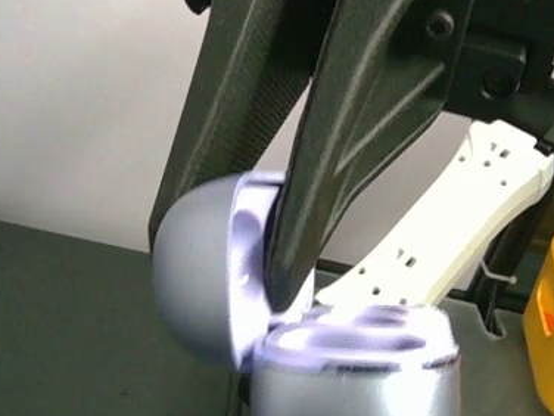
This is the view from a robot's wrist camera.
What depth would a depth sensor at the camera report for point <358, 2> in m? Roughly is fine. Just the number.
0.11
How far apart are point <240, 317> and point <67, 196> in real space, point to point in m? Roughly is fine. Just the number.
0.66
Checking: how far is point <67, 196> from my camera right now in m? Roughly is fine. Just the number.
0.71
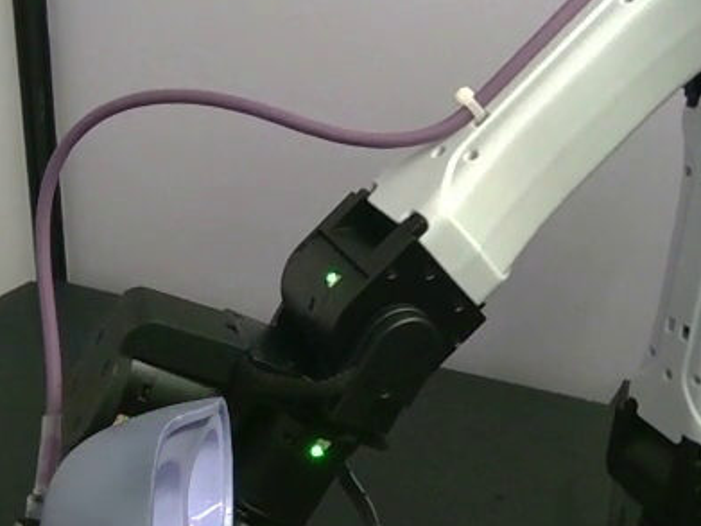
What depth would a depth sensor at the camera report for point <135, 255> in m? Roughly is fine. Just the number.
1.00
How far apart are point <321, 279> and point <135, 255> in real space, point to point in m? Roughly is fine. Just the number.
0.71
Checking: how far is point <569, 43> from my camera right now in m? Roughly is fine. Just the number.
0.33
